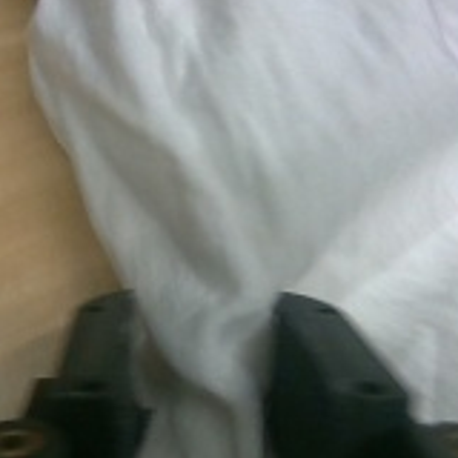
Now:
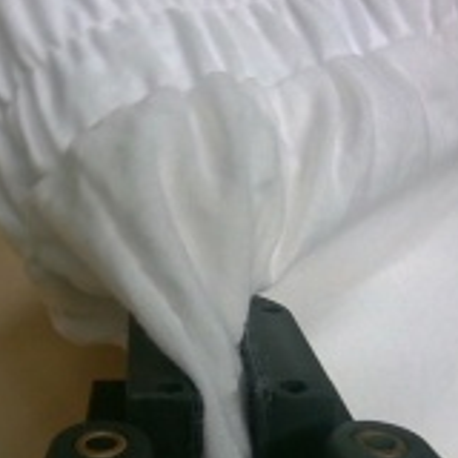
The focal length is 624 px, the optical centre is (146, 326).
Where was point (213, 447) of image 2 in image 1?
moved
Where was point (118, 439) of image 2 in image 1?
on the gripper
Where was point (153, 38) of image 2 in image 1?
out of view
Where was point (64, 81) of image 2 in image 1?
out of view
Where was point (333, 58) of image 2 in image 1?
out of view
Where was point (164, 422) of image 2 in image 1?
on the gripper
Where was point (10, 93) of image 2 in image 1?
out of view
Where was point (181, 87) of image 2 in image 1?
out of view
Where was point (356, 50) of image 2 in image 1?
out of view
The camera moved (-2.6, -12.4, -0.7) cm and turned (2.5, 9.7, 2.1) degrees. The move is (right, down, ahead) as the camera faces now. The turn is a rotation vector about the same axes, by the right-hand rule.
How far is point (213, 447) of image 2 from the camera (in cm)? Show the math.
In image 1: it moved, so can't triangulate
Depth by eye ≈ 8.3 cm
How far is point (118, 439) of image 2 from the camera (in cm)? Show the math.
In image 1: it moves with the camera, so can't triangulate
Depth by eye ≈ 7.5 cm
